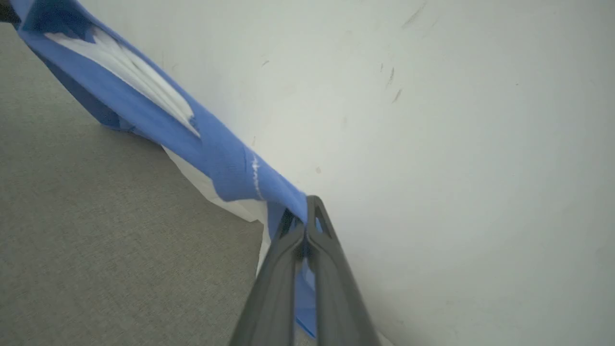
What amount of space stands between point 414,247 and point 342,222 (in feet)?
0.34

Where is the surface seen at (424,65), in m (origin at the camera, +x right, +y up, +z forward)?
(0.111, 0.100, 0.219)

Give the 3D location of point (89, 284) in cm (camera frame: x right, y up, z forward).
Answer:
(-16.8, -8.7, 17.7)

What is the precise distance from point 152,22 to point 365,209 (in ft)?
1.62

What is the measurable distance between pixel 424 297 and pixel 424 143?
0.24 meters

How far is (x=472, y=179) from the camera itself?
24.2 cm

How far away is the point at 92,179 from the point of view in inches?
9.13

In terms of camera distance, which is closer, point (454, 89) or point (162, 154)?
point (454, 89)

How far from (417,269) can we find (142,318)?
0.32 m

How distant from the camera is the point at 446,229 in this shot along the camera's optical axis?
0.28 m

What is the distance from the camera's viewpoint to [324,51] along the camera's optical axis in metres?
0.26

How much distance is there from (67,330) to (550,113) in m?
0.40

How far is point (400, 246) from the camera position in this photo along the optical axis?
329mm

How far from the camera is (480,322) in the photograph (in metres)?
0.32

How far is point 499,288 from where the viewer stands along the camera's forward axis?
281mm

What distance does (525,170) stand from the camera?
0.21m

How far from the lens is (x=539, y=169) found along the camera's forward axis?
0.21 m

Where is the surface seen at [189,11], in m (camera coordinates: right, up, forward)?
(-0.176, 0.242, 0.349)

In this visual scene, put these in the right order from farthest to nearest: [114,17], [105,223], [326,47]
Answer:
[114,17] > [326,47] > [105,223]

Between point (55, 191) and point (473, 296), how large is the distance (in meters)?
0.48

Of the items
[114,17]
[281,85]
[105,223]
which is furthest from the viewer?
[114,17]

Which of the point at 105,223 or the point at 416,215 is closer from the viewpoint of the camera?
the point at 105,223

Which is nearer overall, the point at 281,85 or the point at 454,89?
the point at 454,89
